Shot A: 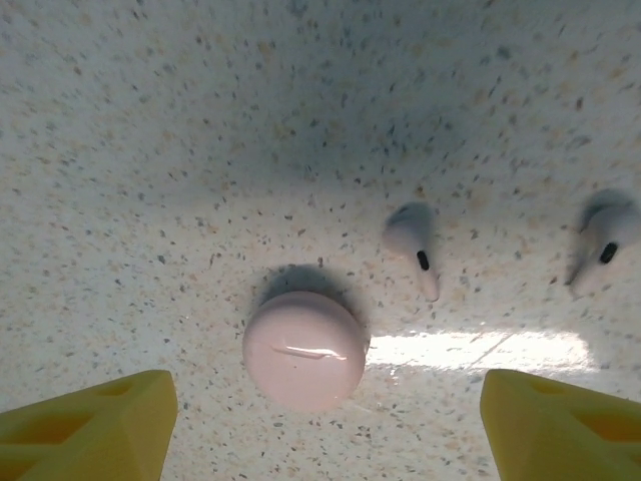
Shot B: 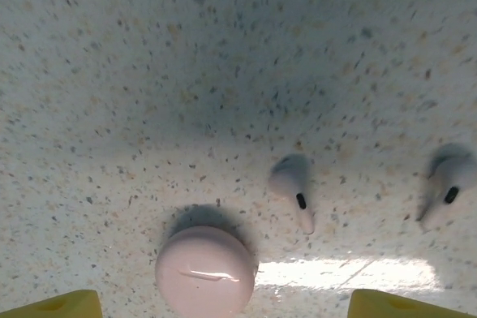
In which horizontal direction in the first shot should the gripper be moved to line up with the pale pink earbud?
right
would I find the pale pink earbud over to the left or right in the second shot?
right
